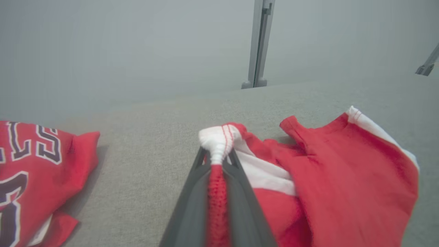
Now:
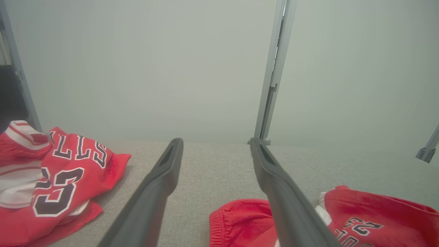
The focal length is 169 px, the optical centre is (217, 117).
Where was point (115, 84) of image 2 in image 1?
[60, 38]
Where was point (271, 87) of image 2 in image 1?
[264, 9]
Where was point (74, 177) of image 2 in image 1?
[18, 189]
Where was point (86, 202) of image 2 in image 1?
[47, 220]
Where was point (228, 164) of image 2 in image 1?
[233, 118]
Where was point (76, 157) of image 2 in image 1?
[14, 157]
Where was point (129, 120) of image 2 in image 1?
[96, 83]
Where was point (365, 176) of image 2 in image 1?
[392, 105]
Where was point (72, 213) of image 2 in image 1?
[31, 243]
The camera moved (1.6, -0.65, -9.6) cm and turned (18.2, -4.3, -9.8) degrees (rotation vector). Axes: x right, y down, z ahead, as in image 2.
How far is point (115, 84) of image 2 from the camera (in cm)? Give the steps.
Match in image 1: (60, 38)
Lens distortion: too large to triangulate
Depth ≈ 63.6 cm
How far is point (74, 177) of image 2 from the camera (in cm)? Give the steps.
Match in image 1: (18, 189)
Lens distortion: too large to triangulate
Depth ≈ 22.6 cm
